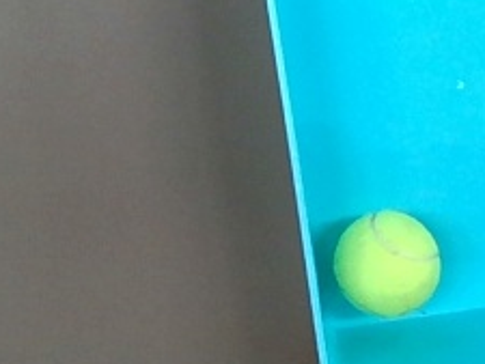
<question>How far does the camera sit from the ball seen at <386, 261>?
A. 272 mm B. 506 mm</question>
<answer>B</answer>
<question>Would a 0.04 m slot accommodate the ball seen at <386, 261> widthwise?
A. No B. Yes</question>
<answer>A</answer>
